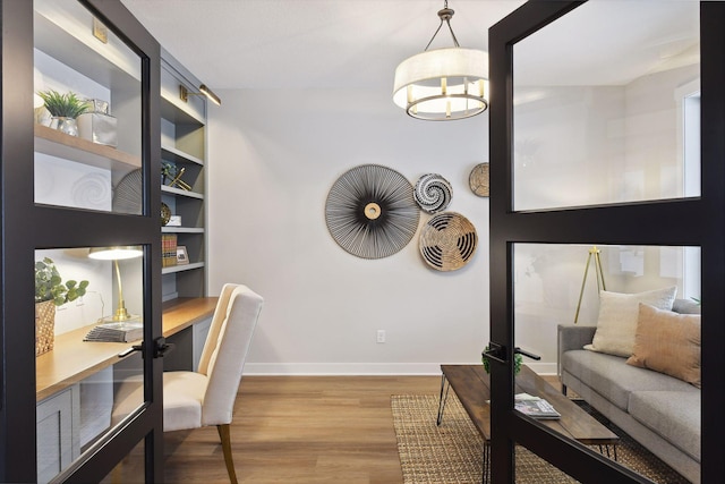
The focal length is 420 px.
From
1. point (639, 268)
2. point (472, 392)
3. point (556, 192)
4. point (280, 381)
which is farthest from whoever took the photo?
point (280, 381)

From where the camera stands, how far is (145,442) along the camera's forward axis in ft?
4.35

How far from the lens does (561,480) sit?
106 centimetres

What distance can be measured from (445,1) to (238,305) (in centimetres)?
203

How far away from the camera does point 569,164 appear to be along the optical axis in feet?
3.54

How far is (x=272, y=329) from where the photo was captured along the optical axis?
12.8 ft

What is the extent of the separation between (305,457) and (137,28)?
2.23 meters

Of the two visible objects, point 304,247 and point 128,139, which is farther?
point 304,247

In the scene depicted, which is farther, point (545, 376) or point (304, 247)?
point (304, 247)

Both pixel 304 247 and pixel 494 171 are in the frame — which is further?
pixel 304 247

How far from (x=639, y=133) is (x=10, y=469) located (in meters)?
1.41

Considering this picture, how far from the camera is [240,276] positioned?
3.90 metres

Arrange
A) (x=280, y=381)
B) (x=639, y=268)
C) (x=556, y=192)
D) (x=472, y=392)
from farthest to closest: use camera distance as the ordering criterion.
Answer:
(x=280, y=381), (x=472, y=392), (x=556, y=192), (x=639, y=268)

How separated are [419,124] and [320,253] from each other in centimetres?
151

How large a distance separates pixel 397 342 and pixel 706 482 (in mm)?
3224

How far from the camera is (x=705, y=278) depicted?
29.5 inches

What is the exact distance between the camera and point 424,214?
12.6ft

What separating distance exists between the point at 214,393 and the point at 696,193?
2052mm

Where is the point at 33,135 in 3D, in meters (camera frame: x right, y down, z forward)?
(-0.65, -0.21, 0.83)

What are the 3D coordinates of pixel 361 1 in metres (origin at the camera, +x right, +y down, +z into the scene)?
(0.00, -1.39, 2.42)

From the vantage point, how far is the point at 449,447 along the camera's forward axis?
250cm

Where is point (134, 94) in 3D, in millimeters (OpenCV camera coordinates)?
(-690, -445, 1265)

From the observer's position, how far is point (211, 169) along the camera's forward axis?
389 cm
